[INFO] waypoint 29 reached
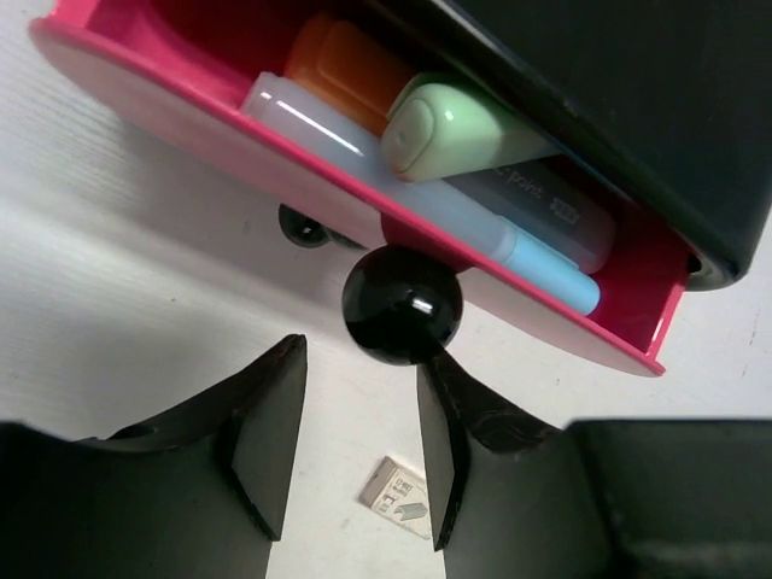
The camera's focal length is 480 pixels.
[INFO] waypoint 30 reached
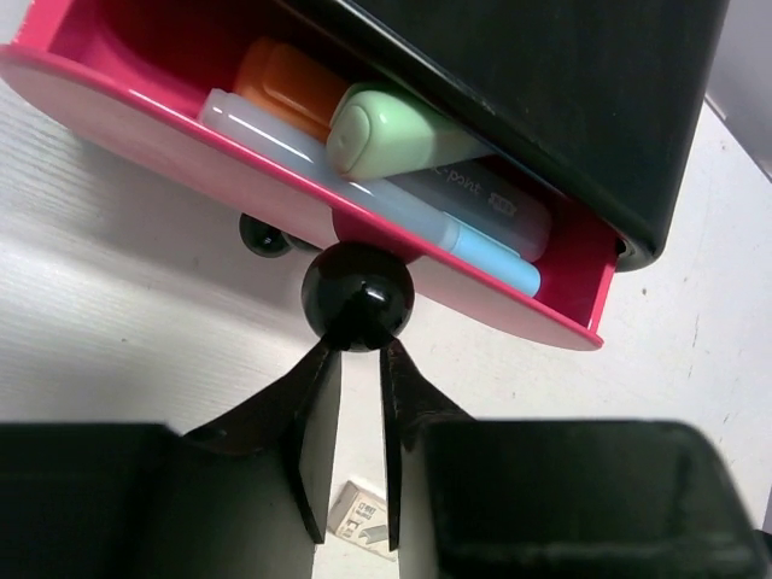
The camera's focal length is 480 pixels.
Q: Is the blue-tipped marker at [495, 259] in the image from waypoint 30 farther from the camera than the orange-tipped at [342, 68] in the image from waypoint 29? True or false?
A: true
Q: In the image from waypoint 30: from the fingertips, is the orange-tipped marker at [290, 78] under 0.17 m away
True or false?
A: true
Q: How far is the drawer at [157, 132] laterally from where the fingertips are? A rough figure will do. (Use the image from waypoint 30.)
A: 0.04 m to the left
